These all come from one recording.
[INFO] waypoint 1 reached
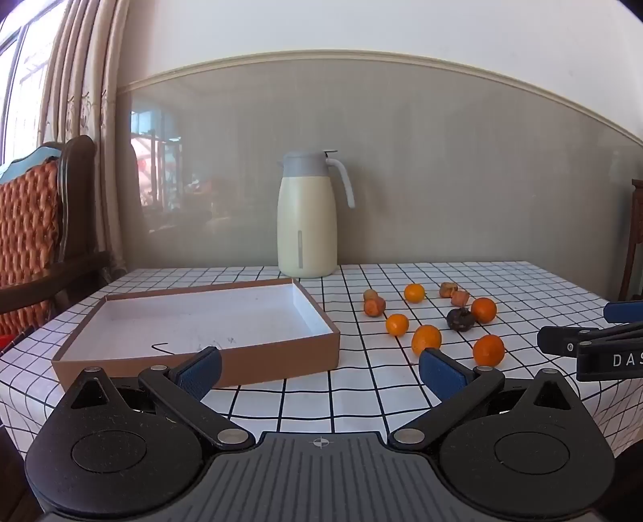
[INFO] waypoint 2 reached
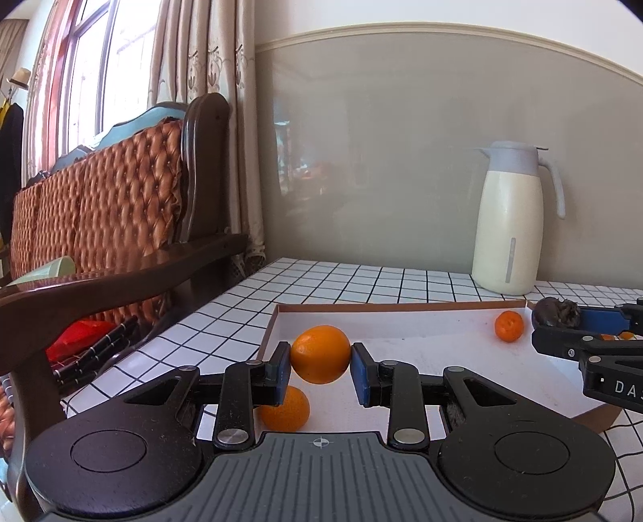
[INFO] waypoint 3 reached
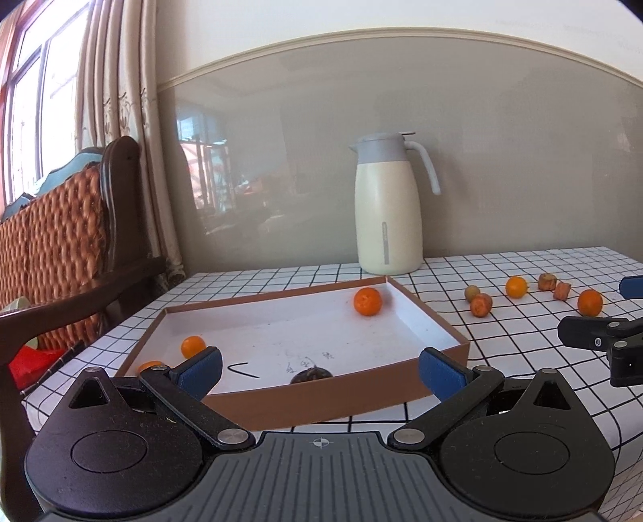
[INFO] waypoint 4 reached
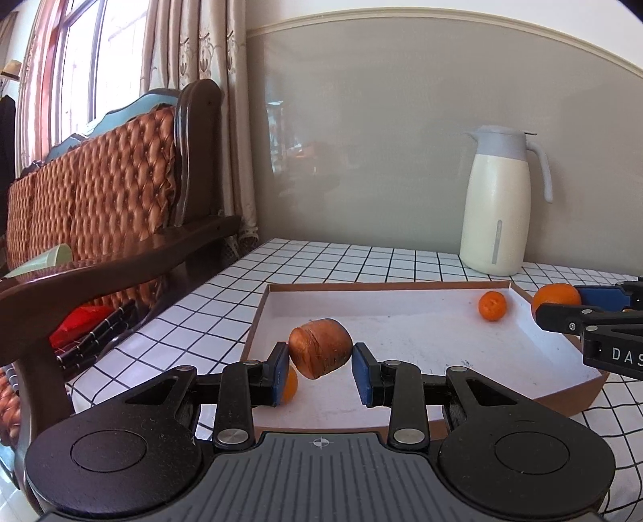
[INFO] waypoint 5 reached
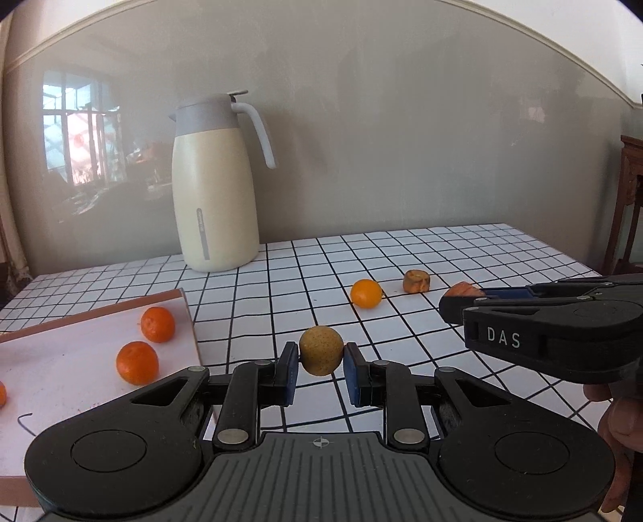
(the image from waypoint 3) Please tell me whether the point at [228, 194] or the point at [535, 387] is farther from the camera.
the point at [228, 194]
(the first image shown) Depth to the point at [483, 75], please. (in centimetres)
roughly 62.4 cm
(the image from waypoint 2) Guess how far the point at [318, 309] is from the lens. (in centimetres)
roughly 33.9 cm
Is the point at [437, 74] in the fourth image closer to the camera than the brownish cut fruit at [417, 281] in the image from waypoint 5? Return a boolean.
false
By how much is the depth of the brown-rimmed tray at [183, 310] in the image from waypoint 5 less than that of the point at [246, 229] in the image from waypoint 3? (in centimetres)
42.2 cm
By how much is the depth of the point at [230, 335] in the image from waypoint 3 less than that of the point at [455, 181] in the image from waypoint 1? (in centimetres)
32.6 cm
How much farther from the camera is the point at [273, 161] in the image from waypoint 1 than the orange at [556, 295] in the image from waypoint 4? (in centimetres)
53.9 cm
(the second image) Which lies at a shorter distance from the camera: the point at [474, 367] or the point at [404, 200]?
the point at [474, 367]
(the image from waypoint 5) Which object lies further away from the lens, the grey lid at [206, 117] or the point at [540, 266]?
the point at [540, 266]
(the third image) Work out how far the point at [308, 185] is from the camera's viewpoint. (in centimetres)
roughly 67.5 cm
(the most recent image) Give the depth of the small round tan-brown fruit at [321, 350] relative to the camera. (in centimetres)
roughly 14.2 cm
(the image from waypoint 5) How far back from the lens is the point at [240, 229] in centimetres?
roughly 43.8 cm
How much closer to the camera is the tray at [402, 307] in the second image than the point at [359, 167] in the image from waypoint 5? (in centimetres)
21.7 cm
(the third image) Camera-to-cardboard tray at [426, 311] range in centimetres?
roughly 31.6 cm
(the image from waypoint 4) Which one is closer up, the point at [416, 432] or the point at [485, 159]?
the point at [416, 432]
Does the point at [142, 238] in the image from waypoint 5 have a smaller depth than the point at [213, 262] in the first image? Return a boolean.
true
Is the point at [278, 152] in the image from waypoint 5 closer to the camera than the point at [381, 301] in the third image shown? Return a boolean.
false
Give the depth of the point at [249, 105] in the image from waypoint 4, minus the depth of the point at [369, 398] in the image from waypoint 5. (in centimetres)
54.4 cm
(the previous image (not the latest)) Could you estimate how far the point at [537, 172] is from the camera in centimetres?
roughly 50.0 cm
